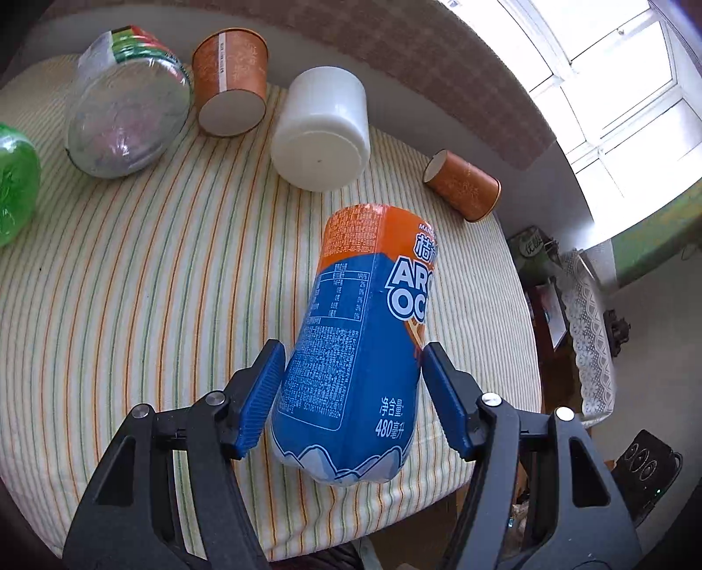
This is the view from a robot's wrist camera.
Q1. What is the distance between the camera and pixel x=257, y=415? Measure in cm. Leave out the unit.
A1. 7.7

